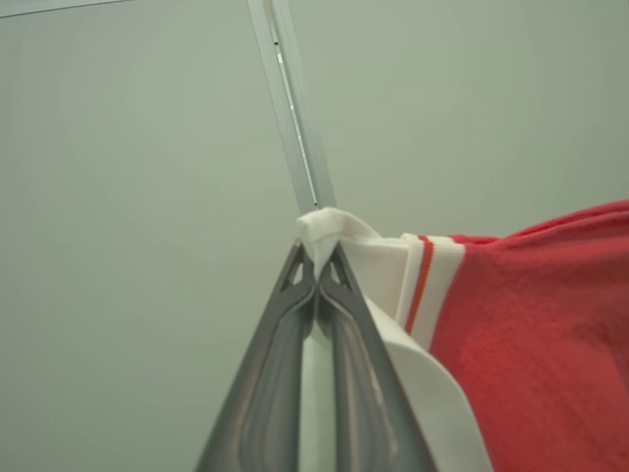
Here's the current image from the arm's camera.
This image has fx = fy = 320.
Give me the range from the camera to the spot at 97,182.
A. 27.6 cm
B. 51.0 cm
B
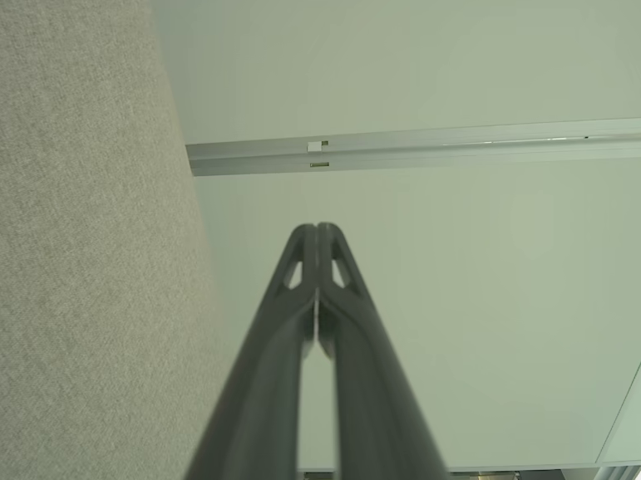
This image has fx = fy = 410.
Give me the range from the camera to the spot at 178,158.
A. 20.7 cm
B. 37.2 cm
B
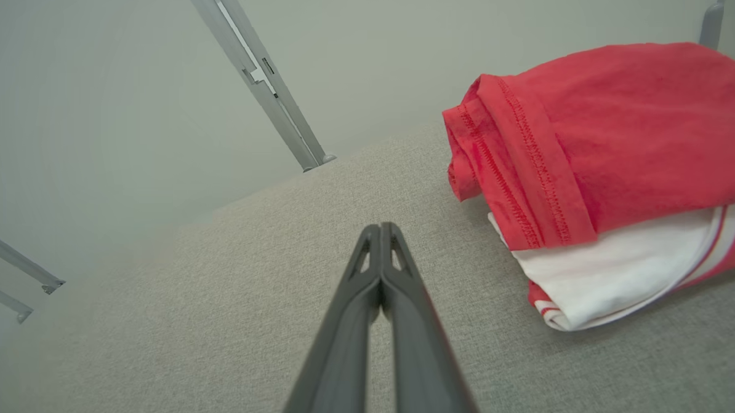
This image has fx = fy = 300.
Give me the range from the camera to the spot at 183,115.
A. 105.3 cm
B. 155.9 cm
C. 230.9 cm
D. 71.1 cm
D
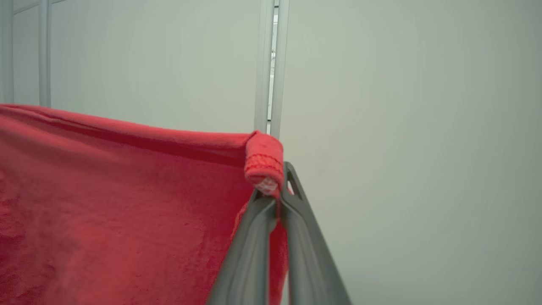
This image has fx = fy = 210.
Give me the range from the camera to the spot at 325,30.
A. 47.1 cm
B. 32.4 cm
A
